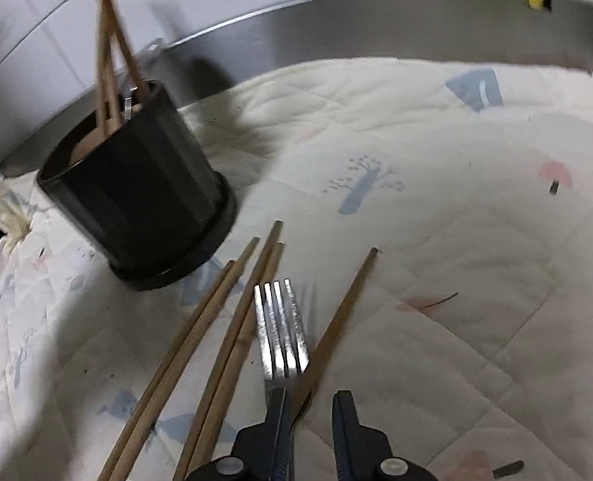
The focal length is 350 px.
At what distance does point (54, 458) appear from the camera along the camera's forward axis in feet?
0.54

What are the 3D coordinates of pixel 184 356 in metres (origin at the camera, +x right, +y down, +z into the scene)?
(-0.066, 0.065, 0.185)

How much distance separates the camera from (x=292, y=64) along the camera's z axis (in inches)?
11.03

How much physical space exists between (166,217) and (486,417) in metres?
0.20

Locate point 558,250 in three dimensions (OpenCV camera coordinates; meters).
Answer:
(0.149, -0.002, 0.158)

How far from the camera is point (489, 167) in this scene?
0.21m

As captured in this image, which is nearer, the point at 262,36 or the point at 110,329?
the point at 110,329

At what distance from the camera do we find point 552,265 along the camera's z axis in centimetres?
15.3

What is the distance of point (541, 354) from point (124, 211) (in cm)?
23.3

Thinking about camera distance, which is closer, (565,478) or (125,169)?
(565,478)

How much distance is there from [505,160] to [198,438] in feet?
0.85

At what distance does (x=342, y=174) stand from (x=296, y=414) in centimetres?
16.4

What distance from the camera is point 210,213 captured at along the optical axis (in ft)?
0.76

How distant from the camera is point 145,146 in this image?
176 mm

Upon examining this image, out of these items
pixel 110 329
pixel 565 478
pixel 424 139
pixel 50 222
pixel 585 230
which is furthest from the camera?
pixel 50 222

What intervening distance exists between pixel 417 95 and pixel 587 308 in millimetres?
202

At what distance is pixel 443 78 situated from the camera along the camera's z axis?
24.7 centimetres

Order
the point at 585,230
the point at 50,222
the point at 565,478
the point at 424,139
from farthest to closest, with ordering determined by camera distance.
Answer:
the point at 50,222, the point at 424,139, the point at 585,230, the point at 565,478

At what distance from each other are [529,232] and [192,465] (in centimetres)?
22.6

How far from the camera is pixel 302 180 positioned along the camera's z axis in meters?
0.25

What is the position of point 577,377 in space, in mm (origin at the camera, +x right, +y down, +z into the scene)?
(132, 57, 113)

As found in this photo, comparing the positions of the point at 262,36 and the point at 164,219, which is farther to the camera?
the point at 262,36

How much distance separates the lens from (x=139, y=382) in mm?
183
